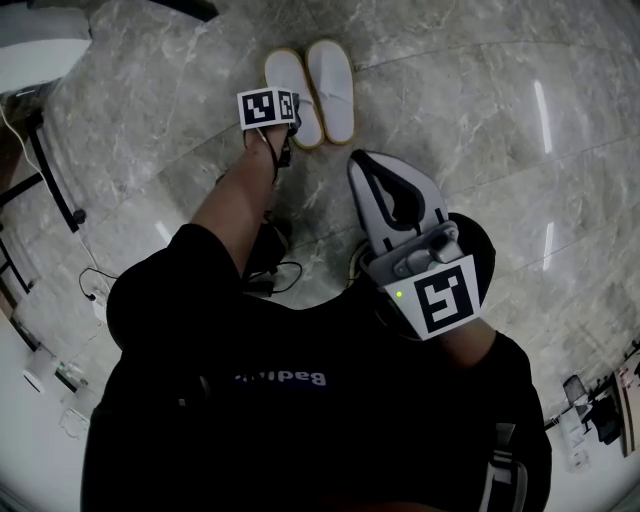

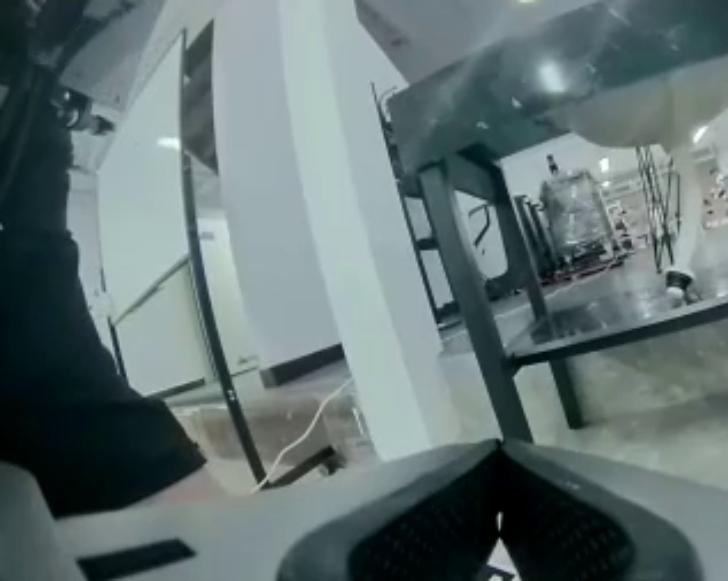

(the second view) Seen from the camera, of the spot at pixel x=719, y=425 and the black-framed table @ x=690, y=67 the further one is the spot at pixel x=719, y=425.
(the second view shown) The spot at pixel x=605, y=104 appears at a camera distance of 394 mm.
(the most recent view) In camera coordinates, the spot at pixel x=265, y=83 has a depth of 1849 mm.
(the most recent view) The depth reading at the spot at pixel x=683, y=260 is 410 mm.
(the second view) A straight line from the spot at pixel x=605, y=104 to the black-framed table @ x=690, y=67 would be 142 mm long.
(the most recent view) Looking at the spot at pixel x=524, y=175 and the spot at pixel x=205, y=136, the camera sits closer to the spot at pixel x=205, y=136.
